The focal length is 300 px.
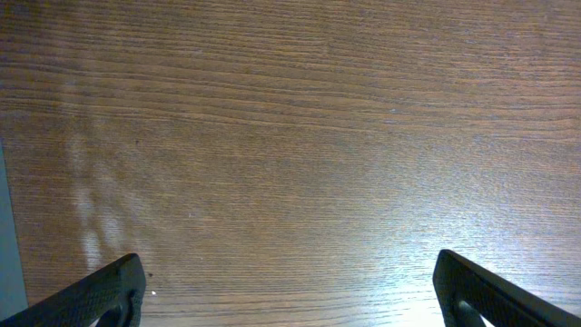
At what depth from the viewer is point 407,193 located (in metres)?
0.231

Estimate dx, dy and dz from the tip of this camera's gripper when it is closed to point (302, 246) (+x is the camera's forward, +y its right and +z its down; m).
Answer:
(0.141, 0.010, 0.032)

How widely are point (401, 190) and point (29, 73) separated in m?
0.278

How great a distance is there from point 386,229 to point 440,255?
14.8 cm

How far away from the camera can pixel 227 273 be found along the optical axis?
23.7 cm

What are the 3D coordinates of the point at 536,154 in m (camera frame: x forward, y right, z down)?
(0.230, 0.193, -0.007)

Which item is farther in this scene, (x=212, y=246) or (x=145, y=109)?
(x=212, y=246)

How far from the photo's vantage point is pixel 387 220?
0.235 meters

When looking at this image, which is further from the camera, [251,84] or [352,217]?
[352,217]

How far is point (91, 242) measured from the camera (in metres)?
0.225

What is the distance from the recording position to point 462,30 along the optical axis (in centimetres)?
20.7

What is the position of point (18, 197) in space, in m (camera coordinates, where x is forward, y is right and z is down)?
(0.215, -0.202, 0.025)

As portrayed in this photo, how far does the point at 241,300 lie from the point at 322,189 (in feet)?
0.377

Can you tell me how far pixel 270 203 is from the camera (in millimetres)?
227

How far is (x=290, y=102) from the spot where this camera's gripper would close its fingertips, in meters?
0.140

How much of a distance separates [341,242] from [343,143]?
0.080 meters

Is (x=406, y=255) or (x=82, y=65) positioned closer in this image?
(x=82, y=65)

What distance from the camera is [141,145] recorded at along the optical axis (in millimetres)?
212

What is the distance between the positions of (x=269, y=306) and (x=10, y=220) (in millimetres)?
205

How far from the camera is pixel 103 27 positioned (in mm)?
195

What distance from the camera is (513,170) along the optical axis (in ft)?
0.759

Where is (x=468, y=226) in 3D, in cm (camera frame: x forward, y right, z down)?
(24.0, 14.5, 5.1)

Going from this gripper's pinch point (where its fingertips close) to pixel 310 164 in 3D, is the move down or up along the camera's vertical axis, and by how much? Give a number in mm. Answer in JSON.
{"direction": "up", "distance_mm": 33}

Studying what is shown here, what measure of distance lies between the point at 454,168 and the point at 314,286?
0.147m

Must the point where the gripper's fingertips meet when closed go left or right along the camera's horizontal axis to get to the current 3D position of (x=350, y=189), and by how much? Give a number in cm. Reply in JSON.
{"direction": "right", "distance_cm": 4.6}
